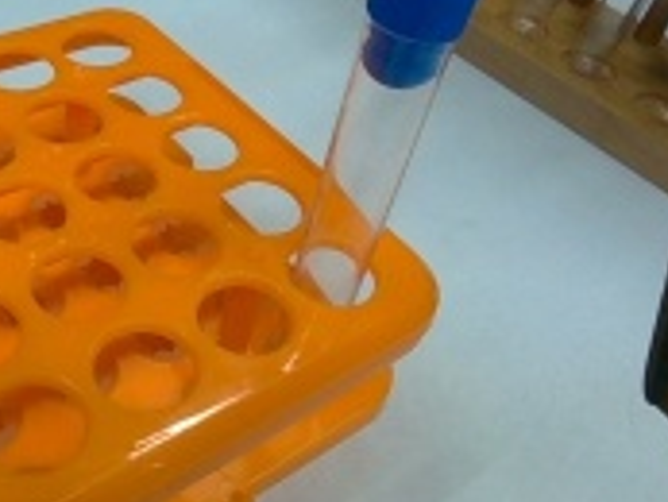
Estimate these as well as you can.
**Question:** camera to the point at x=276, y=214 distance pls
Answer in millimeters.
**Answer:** 189 mm

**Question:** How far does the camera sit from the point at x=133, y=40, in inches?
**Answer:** 8.3 in

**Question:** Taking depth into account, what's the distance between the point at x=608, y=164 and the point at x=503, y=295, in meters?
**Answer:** 0.085 m

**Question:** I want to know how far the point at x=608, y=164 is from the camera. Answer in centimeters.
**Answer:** 30.9 cm

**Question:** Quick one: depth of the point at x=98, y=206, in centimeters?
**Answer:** 16.8 cm

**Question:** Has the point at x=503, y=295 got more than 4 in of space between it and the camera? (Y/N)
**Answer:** Y

